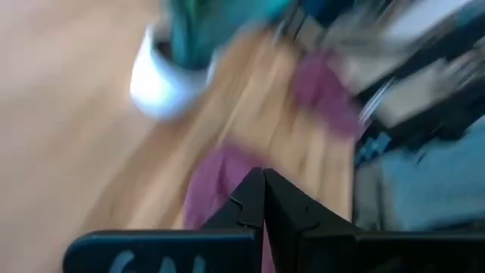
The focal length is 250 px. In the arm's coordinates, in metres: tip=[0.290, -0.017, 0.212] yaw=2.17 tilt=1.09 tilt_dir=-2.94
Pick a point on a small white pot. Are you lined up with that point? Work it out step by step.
Small white pot: at (167, 86)
Spot straight below the gripper: (133, 253)
Offset right in the image ≈ -0.020 m (as if seen from straight overhead; perspective puts the point's pixel right of the landing spot)
Offset up in the image ≈ 0.183 m
Image right, in the arm's axes = (cos(yaw), sin(yaw)) = (cos(2.17), sin(2.17)) = (-0.564, 0.826)
Image up, in the arm's axes = (-sin(yaw), cos(yaw)) = (-0.826, -0.564)
Move = offset right × image right + offset up × image up = -0.020 × (-0.564, 0.826) + 0.183 × (-0.826, -0.564) = (-0.140, -0.120) m
Target = tip + move = (0.290, -0.017) + (-0.140, -0.120) = (0.150, -0.137) m
Distance to move = √((-0.140)² + (-0.120)²) = 0.184 m
Lined up (within 0.02 m)? 0.184 ≥ 0.02, so no
